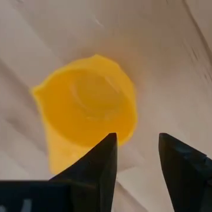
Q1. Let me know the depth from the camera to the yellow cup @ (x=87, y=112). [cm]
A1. 15.6

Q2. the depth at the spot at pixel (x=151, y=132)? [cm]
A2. 16.2

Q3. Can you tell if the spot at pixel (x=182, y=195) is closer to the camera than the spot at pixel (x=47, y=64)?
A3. yes

